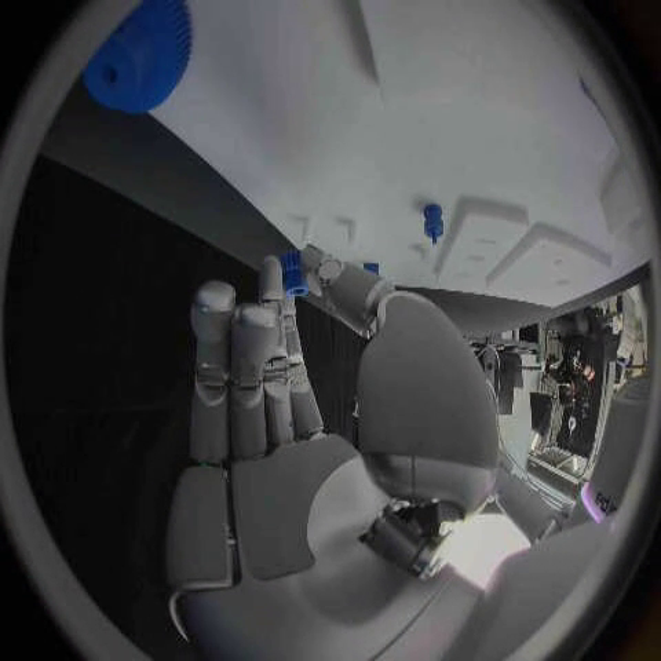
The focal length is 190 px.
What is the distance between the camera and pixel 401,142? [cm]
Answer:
7.4 centimeters
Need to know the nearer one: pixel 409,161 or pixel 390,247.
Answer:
pixel 409,161
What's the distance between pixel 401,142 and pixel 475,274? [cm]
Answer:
16.0 centimeters
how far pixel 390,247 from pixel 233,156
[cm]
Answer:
15.3 centimeters
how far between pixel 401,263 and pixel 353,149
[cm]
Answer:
14.0 centimeters
